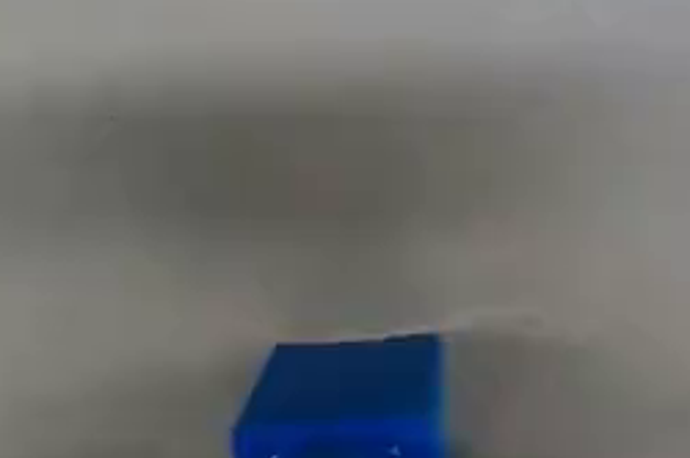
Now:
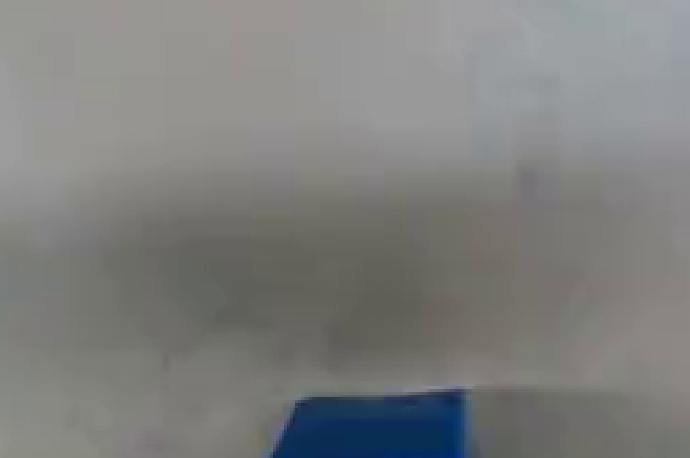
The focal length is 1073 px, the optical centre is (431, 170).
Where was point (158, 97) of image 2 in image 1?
out of view
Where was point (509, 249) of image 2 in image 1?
out of view
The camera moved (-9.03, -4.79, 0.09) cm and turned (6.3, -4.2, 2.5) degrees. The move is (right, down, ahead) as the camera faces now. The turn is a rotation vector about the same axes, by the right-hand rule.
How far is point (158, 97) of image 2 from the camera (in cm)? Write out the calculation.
Match in image 1: out of view, so can't triangulate
Depth ≈ 19.0 cm
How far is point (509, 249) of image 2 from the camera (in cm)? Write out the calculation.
Match in image 1: out of view, so can't triangulate
Depth ≈ 18.5 cm
